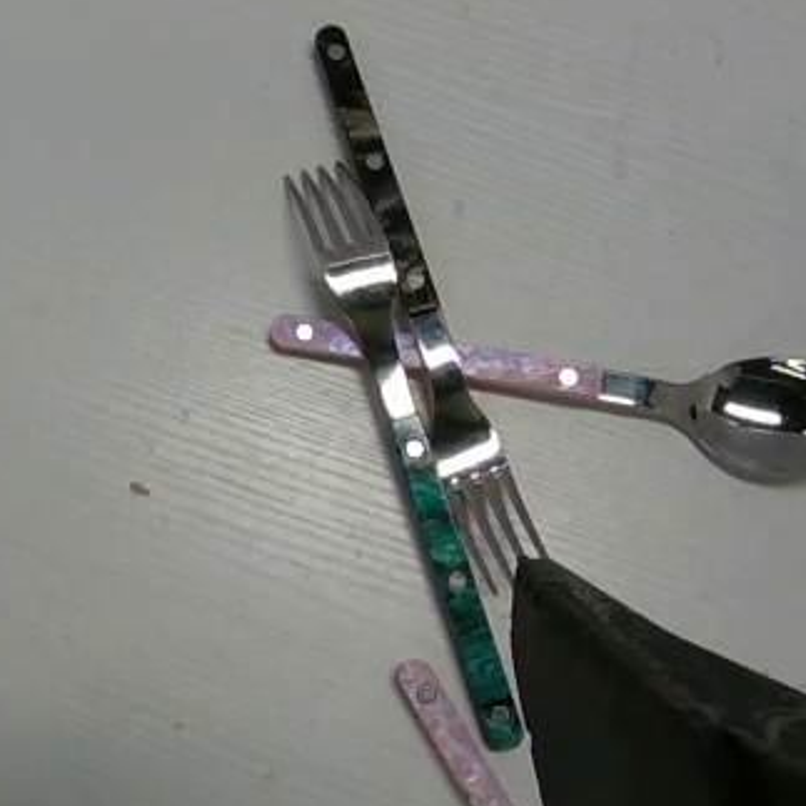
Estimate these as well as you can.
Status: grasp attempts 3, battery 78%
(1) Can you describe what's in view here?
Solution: Two forks, one with a dark handle and one with a teal handle, lie across the pink handle of a spoon on a pale surface. Another pink handle is partly visible at the bottom edge. A dark gripper finger reaches in from the lower right.
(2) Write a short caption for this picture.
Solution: Colorful-handled cutlery crossed on a pale tabletop beside a dark gripper finger.
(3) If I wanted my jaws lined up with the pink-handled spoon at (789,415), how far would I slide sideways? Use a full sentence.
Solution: I need to move sideways to line up with the pink-handled spoon at (789,415), and the move is 6.9 inches to the right.
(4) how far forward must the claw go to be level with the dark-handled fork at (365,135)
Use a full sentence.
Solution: Projected onto the approach axis, the distance from the fingertips to the dark-handled fork at (365,135) comes to 9.0 inches.
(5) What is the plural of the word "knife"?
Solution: The plural of "knife" is "knives".
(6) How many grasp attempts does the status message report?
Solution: 3 attempts
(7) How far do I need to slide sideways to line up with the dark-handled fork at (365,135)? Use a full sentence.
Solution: With respect to the gripper tips, the lateral displacement of the dark-handled fork at (365,135) is 1.5 inches to the right.
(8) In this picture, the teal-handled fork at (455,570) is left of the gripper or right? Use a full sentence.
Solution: The teal-handled fork at (455,570) lies to the gripper's right.
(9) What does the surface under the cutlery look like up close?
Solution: It is pale with fine, faint lines that look like wood grain.
